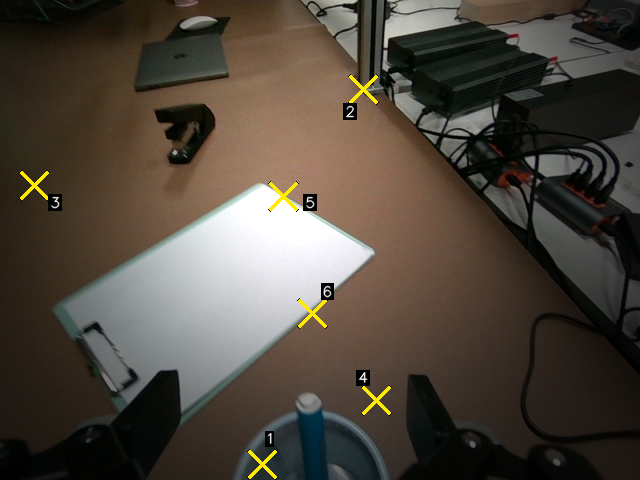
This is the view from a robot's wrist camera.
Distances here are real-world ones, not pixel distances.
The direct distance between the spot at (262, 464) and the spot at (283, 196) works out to 379 millimetres.
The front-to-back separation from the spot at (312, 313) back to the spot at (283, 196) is 146 millimetres.
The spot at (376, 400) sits 344 millimetres from the camera.
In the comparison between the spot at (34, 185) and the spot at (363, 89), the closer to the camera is the spot at (34, 185).
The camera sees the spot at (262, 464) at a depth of 243 millimetres.
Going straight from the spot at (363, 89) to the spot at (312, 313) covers 557 millimetres.
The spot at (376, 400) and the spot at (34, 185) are 625 millimetres apart.
